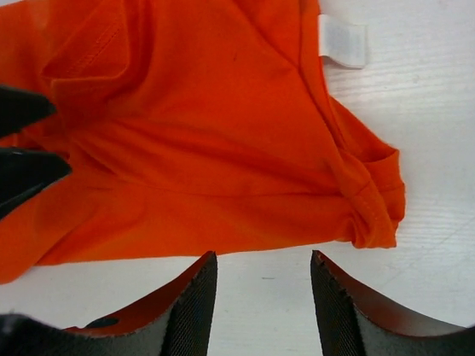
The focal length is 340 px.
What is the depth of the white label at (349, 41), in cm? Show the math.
Actual size ~ 3.1 cm
Endpoints: (319, 41), (367, 41)
Size in the image = 367 - 319 = 48 px
Depth = focal length * actual size / size in the image = 340 * 3.1 / 48 = 22.0 cm
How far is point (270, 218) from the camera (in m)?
0.232
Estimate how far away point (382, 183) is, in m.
0.218
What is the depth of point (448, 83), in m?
0.204
